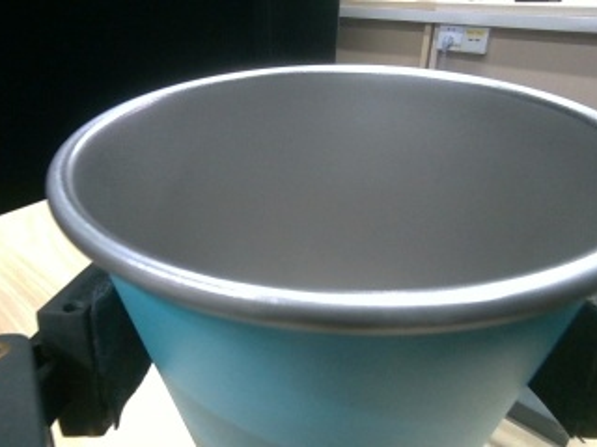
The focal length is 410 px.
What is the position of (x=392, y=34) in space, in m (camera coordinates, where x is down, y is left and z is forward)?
(-0.741, -0.367, 1.592)

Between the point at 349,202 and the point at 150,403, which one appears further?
the point at 150,403

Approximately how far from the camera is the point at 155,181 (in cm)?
8.4

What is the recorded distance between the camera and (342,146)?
10.9 cm

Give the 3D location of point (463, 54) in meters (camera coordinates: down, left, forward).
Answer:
(-0.605, -0.589, 1.465)

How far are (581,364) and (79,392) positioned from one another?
3.38 inches

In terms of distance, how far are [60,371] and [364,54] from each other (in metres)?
1.820

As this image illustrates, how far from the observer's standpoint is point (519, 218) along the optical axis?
8.1 centimetres

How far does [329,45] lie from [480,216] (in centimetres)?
131.6

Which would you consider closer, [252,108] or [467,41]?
[252,108]

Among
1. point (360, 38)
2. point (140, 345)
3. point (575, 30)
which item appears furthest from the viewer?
point (360, 38)

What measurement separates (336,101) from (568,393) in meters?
0.080

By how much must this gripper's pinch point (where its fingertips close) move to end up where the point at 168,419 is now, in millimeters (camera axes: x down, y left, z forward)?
(95, 73, 97)

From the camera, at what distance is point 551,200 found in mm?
74

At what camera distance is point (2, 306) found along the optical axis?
28.2cm

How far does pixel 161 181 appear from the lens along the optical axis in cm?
8.6

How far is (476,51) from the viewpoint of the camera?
1425 mm

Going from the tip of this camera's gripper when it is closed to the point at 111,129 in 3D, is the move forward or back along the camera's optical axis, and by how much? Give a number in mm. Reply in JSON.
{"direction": "back", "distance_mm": 39}

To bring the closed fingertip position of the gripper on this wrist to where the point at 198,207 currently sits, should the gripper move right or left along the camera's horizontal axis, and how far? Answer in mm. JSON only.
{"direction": "left", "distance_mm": 29}

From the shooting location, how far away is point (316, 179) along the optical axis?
11.1 cm

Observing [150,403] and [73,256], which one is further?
[73,256]

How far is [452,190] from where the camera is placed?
0.312 feet

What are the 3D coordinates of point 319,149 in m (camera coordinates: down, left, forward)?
(-0.020, -0.006, 0.109)

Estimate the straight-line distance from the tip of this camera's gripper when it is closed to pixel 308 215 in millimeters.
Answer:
11

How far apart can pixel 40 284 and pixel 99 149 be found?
292 millimetres

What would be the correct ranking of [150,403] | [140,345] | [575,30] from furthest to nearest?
1. [575,30]
2. [150,403]
3. [140,345]

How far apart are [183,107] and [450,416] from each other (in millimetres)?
77
